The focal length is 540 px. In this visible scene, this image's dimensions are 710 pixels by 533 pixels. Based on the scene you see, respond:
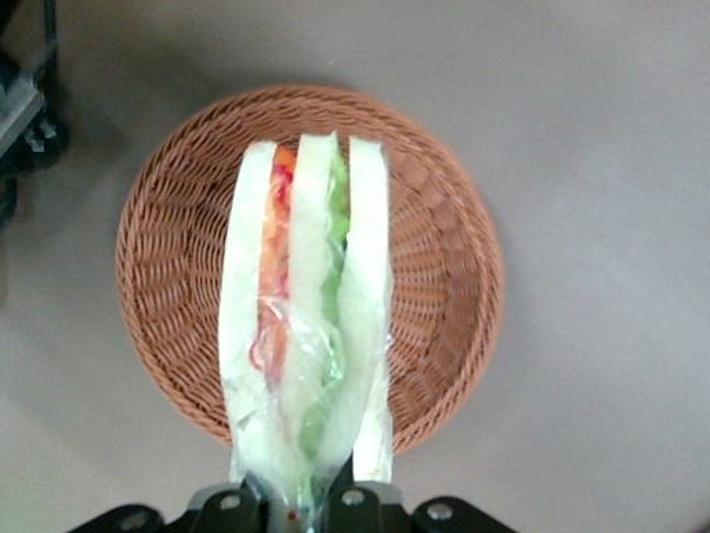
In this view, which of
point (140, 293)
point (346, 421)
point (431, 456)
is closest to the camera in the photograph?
point (346, 421)

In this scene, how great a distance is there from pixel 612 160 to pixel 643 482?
0.276 m

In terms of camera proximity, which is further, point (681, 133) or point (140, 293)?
point (140, 293)

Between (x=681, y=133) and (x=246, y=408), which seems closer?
(x=246, y=408)

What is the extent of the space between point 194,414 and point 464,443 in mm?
231

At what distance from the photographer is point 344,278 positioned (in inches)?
5.55

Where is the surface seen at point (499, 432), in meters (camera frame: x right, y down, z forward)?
(0.125, 0.144, 0.456)

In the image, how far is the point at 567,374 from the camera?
435mm

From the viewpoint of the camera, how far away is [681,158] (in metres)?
0.384

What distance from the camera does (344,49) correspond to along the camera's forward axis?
408 millimetres

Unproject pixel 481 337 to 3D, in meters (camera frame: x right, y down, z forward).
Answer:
(0.090, 0.051, 0.378)

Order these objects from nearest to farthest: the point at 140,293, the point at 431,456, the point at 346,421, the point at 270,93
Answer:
the point at 346,421
the point at 270,93
the point at 140,293
the point at 431,456

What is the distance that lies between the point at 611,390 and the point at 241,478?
1.287 ft

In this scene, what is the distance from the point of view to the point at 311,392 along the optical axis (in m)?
0.129

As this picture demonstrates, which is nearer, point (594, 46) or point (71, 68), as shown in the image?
point (594, 46)

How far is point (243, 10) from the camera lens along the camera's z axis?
414 mm

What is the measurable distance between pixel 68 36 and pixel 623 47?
0.429m

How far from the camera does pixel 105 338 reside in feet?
1.641

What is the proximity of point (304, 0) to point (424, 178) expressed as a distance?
164mm

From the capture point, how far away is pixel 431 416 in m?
0.401

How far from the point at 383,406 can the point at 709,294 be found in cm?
37.4

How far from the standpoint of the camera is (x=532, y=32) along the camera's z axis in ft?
1.257

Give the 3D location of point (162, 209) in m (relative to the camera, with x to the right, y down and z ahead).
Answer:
(-0.147, -0.044, 0.418)
